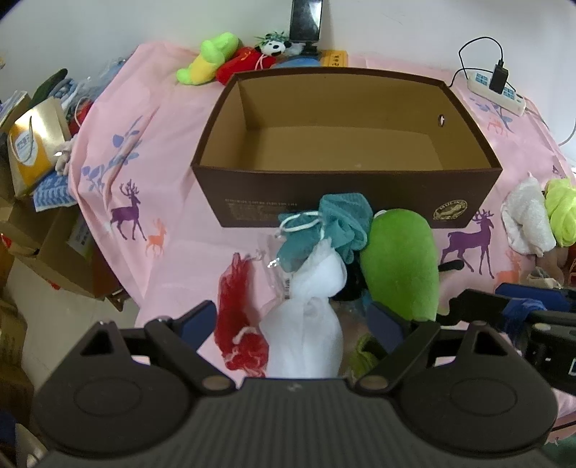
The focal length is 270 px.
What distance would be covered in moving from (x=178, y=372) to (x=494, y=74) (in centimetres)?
76.7

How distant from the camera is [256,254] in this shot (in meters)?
0.31

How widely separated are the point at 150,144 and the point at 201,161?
300 mm

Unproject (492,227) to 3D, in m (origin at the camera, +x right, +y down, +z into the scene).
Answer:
(0.275, -0.015, 0.304)

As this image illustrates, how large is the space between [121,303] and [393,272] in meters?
1.34

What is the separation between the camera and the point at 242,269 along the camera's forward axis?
28.8 centimetres

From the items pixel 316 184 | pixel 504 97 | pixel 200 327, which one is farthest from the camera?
pixel 504 97

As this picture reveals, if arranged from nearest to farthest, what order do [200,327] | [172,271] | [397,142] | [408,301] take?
[200,327] → [408,301] → [172,271] → [397,142]

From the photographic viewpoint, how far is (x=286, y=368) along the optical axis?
0.19m

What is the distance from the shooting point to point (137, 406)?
0.147 feet

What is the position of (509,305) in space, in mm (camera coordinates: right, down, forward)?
(100, 32, 94)

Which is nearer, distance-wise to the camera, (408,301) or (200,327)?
(200,327)

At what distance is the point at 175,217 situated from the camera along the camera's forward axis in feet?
1.38

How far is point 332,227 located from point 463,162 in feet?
0.74

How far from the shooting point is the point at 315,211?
0.846 ft

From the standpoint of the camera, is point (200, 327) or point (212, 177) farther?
point (212, 177)

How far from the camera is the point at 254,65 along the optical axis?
0.53 metres

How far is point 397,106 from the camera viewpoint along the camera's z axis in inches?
14.73

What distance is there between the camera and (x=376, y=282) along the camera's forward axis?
0.23 m

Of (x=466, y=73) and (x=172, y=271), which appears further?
(x=466, y=73)

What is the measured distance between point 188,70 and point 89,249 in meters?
0.96

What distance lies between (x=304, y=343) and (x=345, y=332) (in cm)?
7.6

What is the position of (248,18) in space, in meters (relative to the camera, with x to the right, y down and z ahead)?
(-0.128, -0.590, 0.531)
